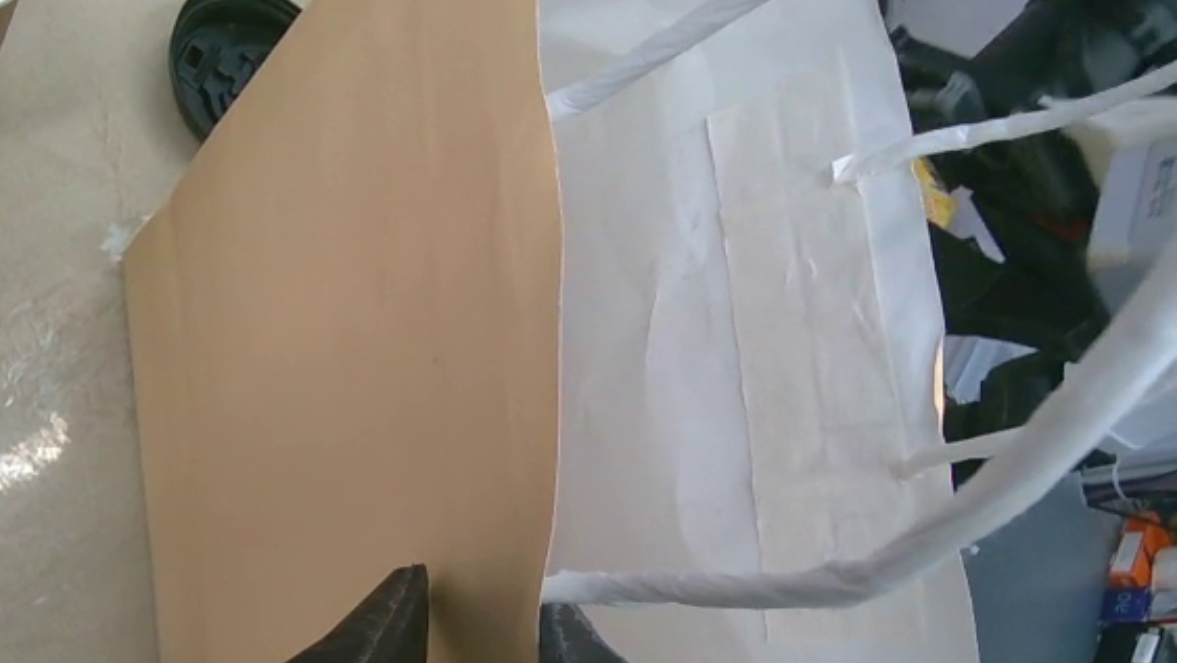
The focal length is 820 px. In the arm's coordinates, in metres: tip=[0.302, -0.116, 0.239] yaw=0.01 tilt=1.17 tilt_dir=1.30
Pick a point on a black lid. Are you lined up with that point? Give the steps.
Black lid: at (231, 24)
Going straight down, the gripper lands at: (193, 627)
Error right in the picture ≈ -0.013 m (measured in the arm's xy plane; from this camera angle, the point appears right of the landing spot)
Error up in the picture ≈ 0.278 m
Picture right, in the arm's axes = (cos(yaw), sin(yaw)) = (cos(0.01), sin(0.01)) = (1.000, 0.010)
Picture up, in the arm's axes = (-sin(yaw), cos(yaw)) = (-0.010, 1.000)
Move = error right · picture right + error up · picture up = -0.013 · (1.000, 0.010) + 0.278 · (-0.010, 1.000) = (-0.016, 0.278) m
New position = tip + move = (0.302, -0.116) + (-0.016, 0.278) = (0.286, 0.162) m
Distance to move = √((-0.016)² + 0.278²) = 0.278 m
Lined up (within 0.02 m)? 0.278 ≥ 0.02, so no
